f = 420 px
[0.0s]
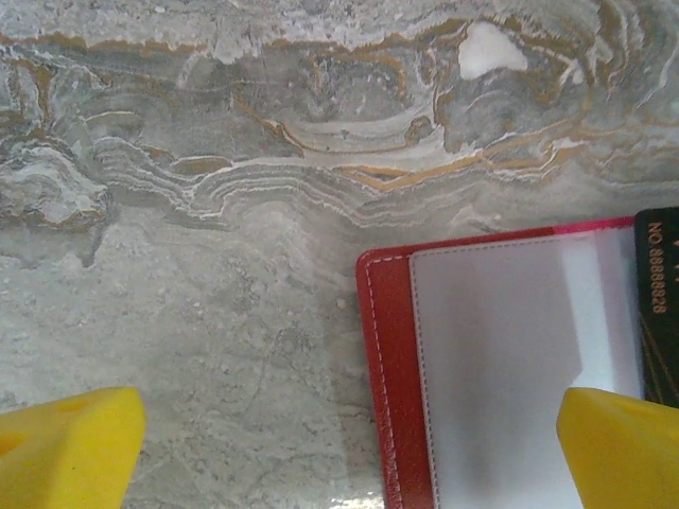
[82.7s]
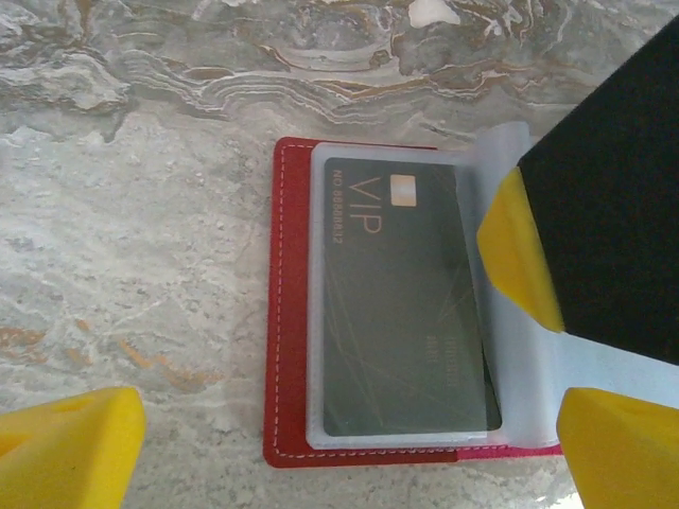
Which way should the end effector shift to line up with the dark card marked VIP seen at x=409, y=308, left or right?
Right
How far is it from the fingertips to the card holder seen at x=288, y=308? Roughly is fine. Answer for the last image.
Approx. 0.05 m
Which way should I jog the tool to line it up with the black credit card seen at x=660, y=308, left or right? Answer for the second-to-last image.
Right
